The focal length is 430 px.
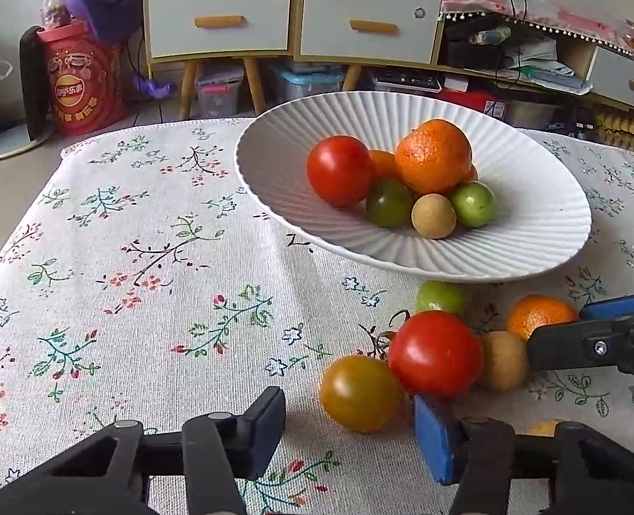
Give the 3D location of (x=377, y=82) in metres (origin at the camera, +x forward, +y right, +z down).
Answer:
(1.106, 0.156, -0.483)

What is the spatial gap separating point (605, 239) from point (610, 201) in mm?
78

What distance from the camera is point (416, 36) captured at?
1006 millimetres

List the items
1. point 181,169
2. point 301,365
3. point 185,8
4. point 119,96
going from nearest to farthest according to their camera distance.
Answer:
point 301,365 → point 181,169 → point 185,8 → point 119,96

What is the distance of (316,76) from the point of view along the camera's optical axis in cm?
111.1

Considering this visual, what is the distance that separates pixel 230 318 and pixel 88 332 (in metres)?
0.071

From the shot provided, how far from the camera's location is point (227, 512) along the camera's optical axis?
61mm

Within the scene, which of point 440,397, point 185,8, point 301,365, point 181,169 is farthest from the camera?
point 185,8

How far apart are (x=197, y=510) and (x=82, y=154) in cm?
33.5

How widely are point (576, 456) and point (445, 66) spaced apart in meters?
1.184

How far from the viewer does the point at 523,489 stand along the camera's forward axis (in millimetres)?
131

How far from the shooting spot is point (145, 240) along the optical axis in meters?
0.234

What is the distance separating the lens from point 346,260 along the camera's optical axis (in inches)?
8.89

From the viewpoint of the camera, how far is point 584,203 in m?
0.213

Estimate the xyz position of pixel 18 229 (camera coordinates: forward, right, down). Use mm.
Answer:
(248, -209, -25)

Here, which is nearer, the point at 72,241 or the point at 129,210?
the point at 72,241

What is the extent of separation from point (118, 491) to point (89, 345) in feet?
0.438

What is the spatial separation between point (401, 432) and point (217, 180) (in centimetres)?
20.3

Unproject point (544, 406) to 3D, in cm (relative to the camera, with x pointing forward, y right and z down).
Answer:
(16.0, 9.9, 6.3)

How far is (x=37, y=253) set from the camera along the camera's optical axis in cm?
22.3

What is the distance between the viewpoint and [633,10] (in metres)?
1.104

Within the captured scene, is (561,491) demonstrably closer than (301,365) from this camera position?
Yes

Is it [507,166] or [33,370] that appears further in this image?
[507,166]
